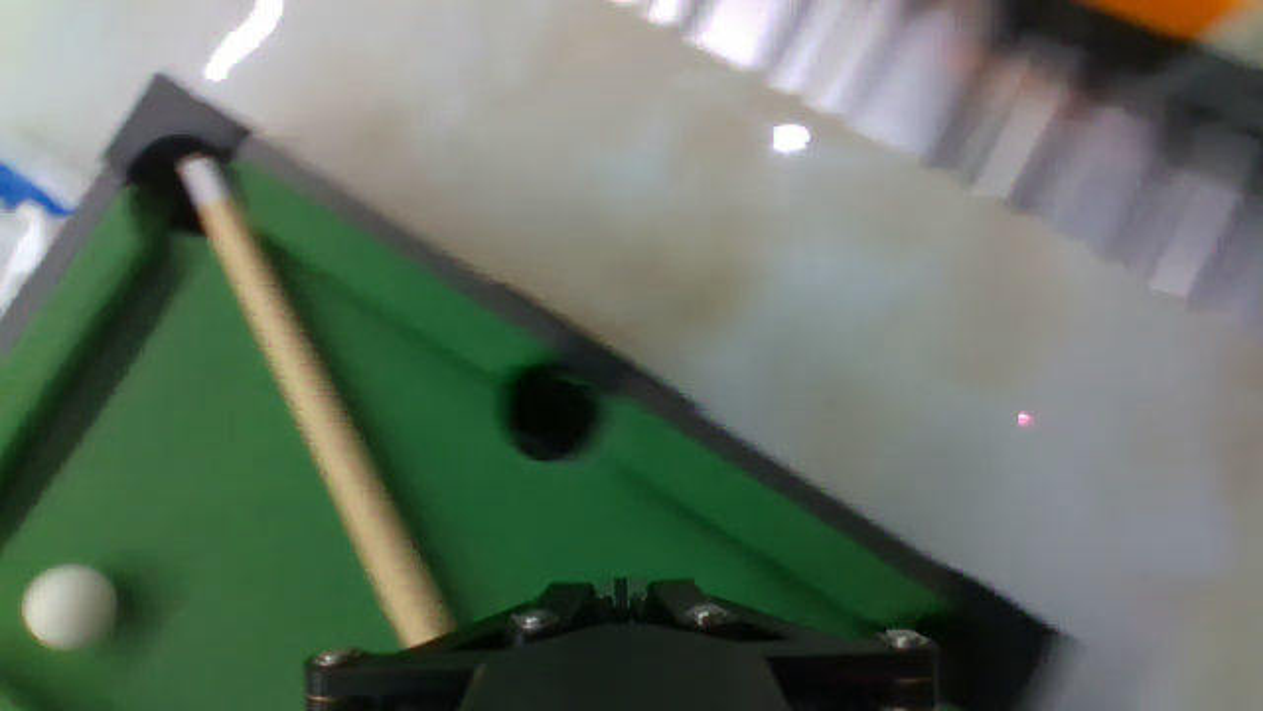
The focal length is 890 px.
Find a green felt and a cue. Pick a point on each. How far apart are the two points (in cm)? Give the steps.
Green felt: pixel (182, 502), depth ≈ 31.2 cm
Cue: pixel (405, 589), depth ≈ 29.3 cm
Difference across the image ≈ 8.6 cm
Depth difference = 31.2 − 29.3 = 1.9 cm
Straight-line distance = √(difference across the image² + depth difference²) = √(8.6² + 1.9²) = 8.8 cm
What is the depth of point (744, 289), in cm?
36.9
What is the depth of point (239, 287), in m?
0.308
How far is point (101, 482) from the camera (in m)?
0.313
